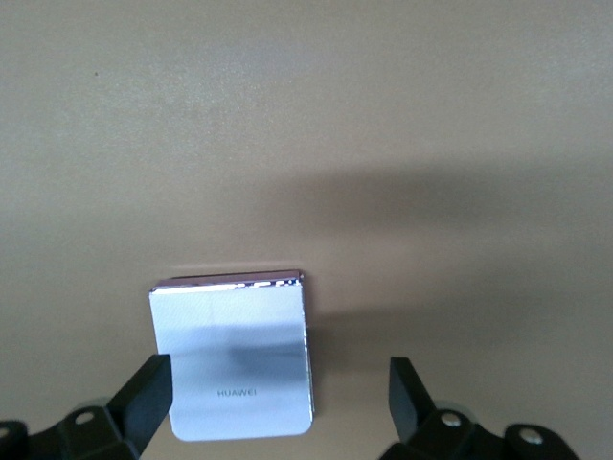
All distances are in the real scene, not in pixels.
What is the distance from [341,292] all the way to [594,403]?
147 millimetres

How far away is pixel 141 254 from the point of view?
187 mm

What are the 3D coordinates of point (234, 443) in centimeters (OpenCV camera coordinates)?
(-4.2, 11.9, 20.7)

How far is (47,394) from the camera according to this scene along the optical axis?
0.204 meters

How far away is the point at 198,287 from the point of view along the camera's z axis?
0.173 metres

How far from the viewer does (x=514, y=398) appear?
195mm

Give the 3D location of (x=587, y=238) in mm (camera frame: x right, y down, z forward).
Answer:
(134, 3, 177)

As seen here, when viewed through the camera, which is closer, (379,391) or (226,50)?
(226,50)

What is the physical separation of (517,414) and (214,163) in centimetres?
20.5

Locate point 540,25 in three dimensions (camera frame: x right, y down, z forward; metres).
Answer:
(0.101, -0.090, 0.160)

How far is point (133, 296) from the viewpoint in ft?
0.629

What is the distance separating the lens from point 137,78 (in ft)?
0.563

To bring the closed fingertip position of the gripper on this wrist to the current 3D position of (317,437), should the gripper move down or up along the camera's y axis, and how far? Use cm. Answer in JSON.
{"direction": "down", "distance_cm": 5.4}

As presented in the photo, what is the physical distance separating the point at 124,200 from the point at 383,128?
13.0cm

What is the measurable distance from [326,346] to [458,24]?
16.4 cm

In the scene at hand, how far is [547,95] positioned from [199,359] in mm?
202

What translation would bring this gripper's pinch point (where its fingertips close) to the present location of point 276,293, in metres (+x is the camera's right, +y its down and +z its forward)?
(-0.004, -0.031, 0.009)

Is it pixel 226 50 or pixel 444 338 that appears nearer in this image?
pixel 226 50

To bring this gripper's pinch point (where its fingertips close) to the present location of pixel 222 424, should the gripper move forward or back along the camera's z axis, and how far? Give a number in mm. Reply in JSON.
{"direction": "forward", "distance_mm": 22}

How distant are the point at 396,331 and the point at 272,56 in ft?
0.479

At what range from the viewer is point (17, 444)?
0.320 feet

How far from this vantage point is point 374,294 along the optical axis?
0.187m

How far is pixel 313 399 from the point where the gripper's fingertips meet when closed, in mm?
48

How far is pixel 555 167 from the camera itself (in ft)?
0.562
